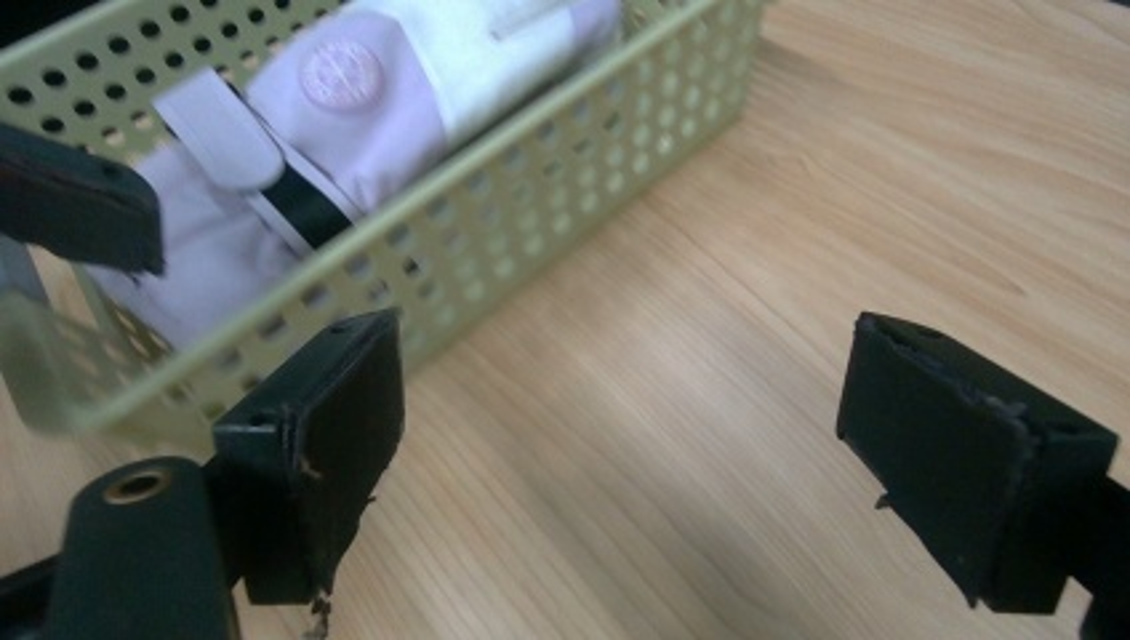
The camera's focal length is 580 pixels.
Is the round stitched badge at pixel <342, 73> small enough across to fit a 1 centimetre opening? No
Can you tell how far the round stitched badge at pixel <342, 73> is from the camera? Approximately 22.0 centimetres
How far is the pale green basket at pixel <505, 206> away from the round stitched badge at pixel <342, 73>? Approximately 8.7 centimetres
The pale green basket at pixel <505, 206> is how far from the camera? Approximately 19.8 centimetres
